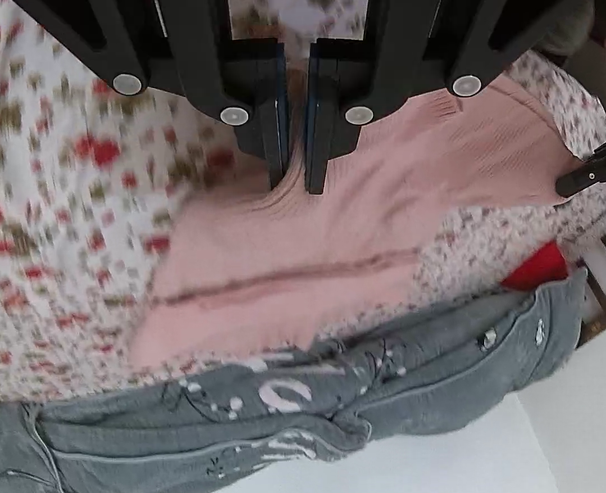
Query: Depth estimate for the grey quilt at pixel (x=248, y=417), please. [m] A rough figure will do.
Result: 0.56 meters
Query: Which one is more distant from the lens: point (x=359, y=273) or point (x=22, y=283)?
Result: Point (x=359, y=273)
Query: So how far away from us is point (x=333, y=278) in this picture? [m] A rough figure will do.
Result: 0.41 meters
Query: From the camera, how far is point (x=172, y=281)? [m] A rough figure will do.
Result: 0.30 meters
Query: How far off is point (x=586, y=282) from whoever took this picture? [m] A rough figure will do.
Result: 0.89 meters
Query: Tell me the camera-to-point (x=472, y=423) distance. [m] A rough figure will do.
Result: 1.03 meters
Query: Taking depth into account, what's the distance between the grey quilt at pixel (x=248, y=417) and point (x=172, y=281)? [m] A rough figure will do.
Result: 0.38 meters
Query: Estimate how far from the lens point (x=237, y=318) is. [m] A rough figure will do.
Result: 0.39 meters
